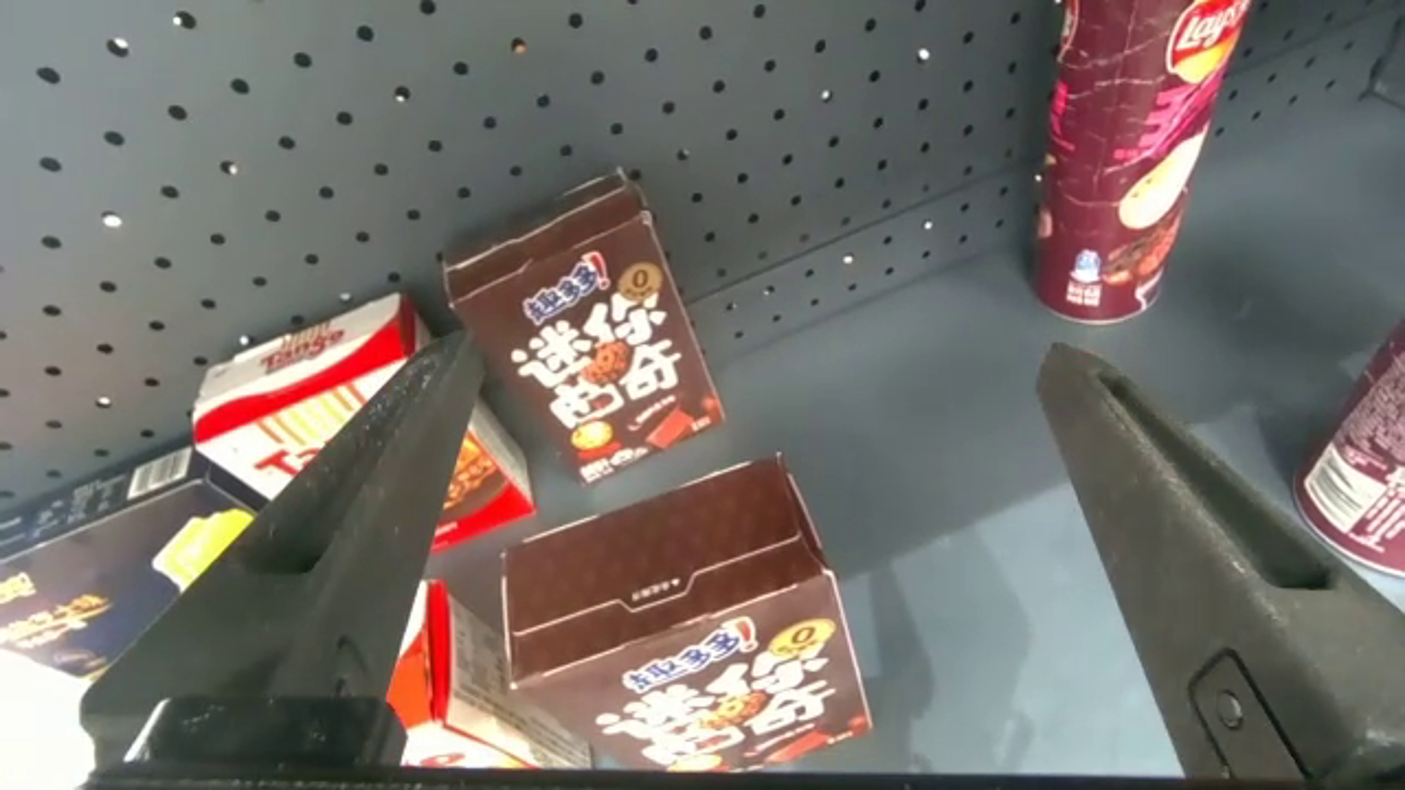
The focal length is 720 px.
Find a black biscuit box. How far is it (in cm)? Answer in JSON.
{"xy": [115, 540], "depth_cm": 34.5}
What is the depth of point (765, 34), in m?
0.32
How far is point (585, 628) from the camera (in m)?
0.19
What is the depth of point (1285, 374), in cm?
36.1
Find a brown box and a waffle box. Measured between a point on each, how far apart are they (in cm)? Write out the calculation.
Brown box: at (681, 648), depth ~ 19.4 cm
Waffle box: at (286, 393), depth ~ 30.2 cm
Gap across the image ~ 18.4 cm
Depth gap = 30.2 - 19.4 = 10.8 cm
Distance = sqrt(gap across the image**2 + depth gap**2) = sqrt(18.4**2 + 10.8**2) = 21.3 cm
